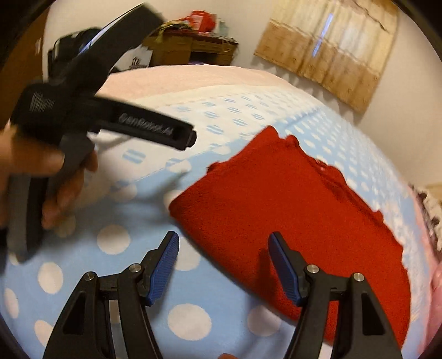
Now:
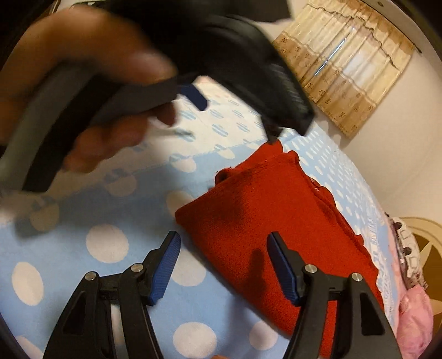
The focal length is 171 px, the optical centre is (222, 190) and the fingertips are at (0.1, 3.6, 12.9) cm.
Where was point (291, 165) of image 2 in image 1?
[289, 149]
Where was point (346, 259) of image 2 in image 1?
[363, 239]
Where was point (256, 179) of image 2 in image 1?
[248, 169]
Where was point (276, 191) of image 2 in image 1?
[273, 178]
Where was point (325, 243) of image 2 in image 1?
[337, 225]
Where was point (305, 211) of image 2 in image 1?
[310, 194]
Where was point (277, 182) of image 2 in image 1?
[273, 169]
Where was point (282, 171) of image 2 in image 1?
[279, 156]
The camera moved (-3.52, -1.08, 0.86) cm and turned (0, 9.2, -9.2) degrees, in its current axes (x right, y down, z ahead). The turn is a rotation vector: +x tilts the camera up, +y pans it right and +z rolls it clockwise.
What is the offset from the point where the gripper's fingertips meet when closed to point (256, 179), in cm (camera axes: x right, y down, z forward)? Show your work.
Same point in image 1: (248, 169)
Lens distortion: small
Without the rotation = (248, 169) rotated by (0, -9.2, 9.2) degrees = (223, 171)
Disparity in x = 223 - 256 = -33 px
Pixels from centre = 223 - 222 = 1 px
Depth = (focal length * move right - pixels from centre * move ahead) / disparity = (171 * (-3.52) - 1 * 0.86) / (-33) = (-601.92 - 0.86) / (-33) = -602.78 / (-33) = 18.3 cm
Right of the camera = (x - centre x) * depth / focal length = (256 - 222) * 18.3 / 171 = 3.6 cm
Down from the camera = (y - centre y) * depth / focal length = (179 - 190) * 18.3 / 171 = -1.2 cm
Offset = (right, down, depth) - fingertips = (3.6, -1.2, 18.3) - (0.1, 3.6, 12.9) = (3.5, -4.8, 5.4) cm
Would closing now pinch that exact spot? no
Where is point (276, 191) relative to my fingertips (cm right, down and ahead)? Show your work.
Same point in image 1: (273, 178)
Lens distortion: small
Without the rotation = (273, 178) rotated by (0, -9.2, 9.2) degrees = (246, 184)
Disparity in x = 246 - 276 = -30 px
Pixels from centre = 246 - 222 = 24 px
Depth = (focal length * move right - pixels from centre * move ahead) / disparity = (171 * (-3.52) - 24 * 0.86) / (-30) = (-601.92 - 20.64) / (-30) = -622.56 / (-30) = 20.8 cm
Right of the camera ≈ 6.8 cm
Down from the camera ≈ 0.1 cm
Offset = (right, down, depth) - fingertips = (6.8, 0.1, 20.8) - (0.1, 3.6, 12.9) = (6.7, -3.5, 7.9) cm
Would closing now pinch that exact spot? no
